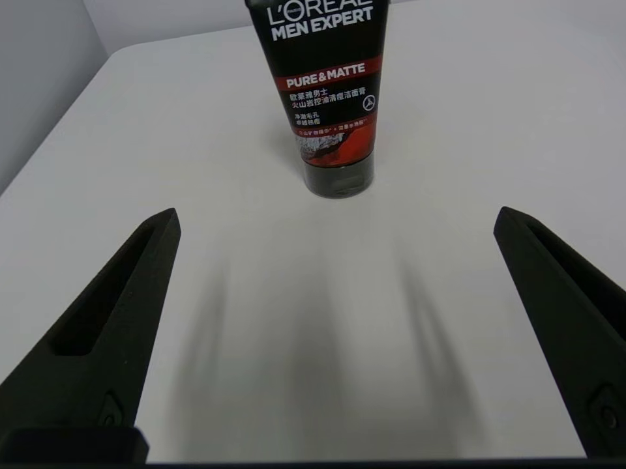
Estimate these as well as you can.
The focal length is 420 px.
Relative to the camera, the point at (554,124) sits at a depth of 313 mm.
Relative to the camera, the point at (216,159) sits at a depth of 341 mm.
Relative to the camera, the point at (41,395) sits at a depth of 64 mm.
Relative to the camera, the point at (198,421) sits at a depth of 185 mm.
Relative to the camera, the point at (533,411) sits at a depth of 169 mm.
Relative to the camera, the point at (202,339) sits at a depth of 216 mm.
